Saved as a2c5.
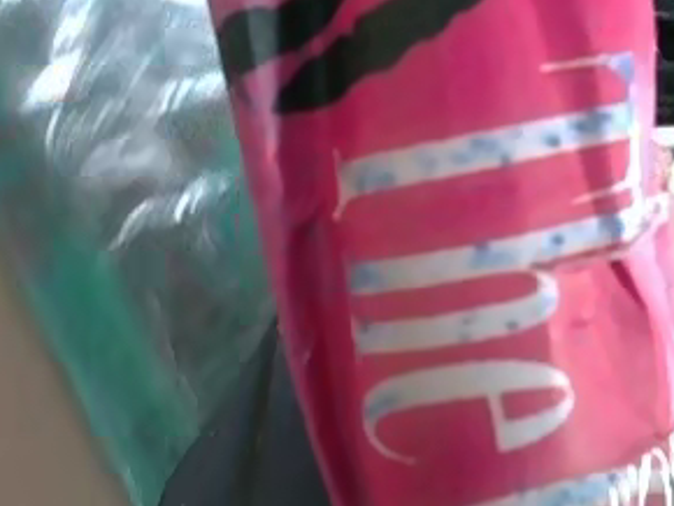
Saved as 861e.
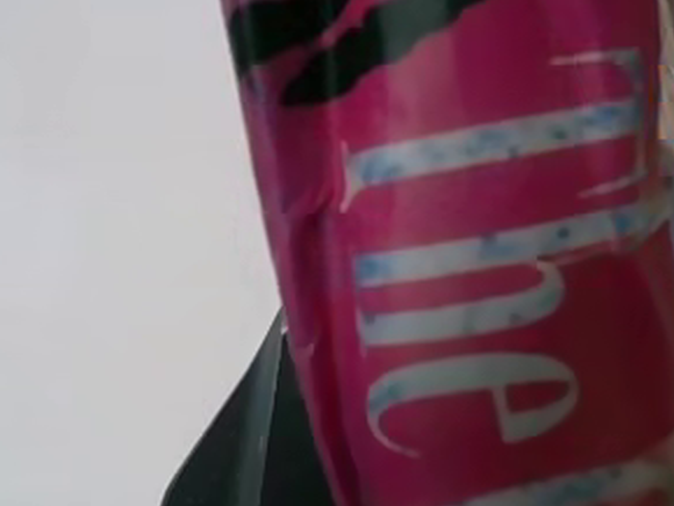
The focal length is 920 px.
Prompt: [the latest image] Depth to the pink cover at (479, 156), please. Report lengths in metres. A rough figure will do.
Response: 0.06 m

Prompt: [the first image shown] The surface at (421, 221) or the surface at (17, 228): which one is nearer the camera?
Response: The surface at (421, 221)

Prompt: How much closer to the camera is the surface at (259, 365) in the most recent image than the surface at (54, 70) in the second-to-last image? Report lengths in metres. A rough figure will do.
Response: 0.08 m

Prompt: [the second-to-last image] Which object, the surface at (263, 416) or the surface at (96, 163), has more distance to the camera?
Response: The surface at (96, 163)

